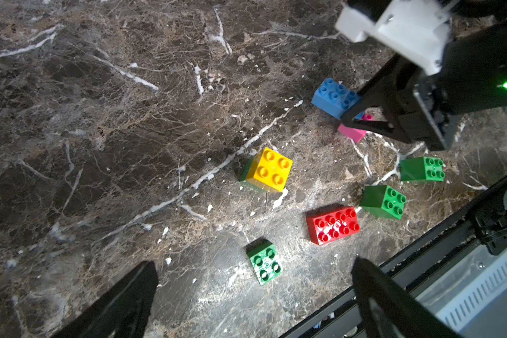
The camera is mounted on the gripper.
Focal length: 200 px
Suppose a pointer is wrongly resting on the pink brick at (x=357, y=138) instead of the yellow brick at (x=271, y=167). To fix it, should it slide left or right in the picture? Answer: left
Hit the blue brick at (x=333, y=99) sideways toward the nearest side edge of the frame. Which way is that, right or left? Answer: right
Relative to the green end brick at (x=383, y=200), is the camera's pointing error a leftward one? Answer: yes
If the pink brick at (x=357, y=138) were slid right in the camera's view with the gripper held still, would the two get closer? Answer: no
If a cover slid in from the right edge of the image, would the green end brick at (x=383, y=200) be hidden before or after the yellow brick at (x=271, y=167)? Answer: before
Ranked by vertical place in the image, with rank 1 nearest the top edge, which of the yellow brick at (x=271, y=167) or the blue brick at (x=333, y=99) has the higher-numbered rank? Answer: the yellow brick
